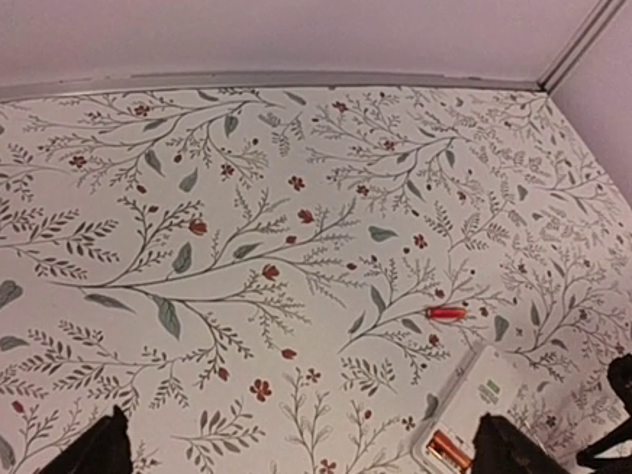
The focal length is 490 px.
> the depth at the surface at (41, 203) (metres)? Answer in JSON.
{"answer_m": 0.374}
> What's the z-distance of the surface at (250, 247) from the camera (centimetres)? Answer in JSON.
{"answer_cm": 43.1}
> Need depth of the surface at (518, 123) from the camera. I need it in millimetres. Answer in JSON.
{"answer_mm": 728}
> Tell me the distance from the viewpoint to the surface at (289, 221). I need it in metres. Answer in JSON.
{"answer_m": 0.462}
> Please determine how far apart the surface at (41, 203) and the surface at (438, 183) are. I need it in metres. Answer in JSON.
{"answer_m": 0.427}
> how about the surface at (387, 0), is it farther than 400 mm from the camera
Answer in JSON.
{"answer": true}
